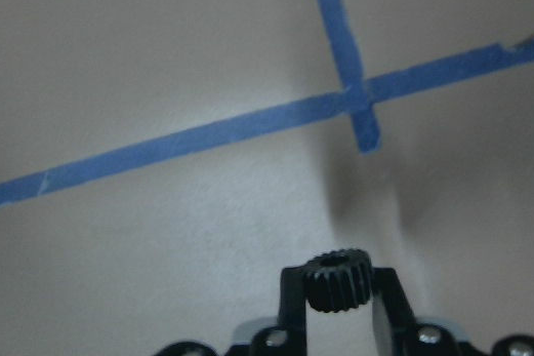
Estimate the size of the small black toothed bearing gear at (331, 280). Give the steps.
Actual size ≈ 2.0 cm
Opposite edges: (304, 280), (371, 280)
Apparent size = 371 - 304 = 67 px
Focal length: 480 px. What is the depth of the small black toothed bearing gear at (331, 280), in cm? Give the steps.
Distance = focal length × actual size / apparent size = 480 × 2.0 / 67 = 14.3 cm
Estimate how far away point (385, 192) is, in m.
0.185
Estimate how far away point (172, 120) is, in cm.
19.3
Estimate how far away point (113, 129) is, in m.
0.197
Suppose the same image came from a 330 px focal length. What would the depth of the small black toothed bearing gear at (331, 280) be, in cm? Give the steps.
Distance = focal length × actual size / apparent size = 330 × 2.0 / 67 = 9.9 cm
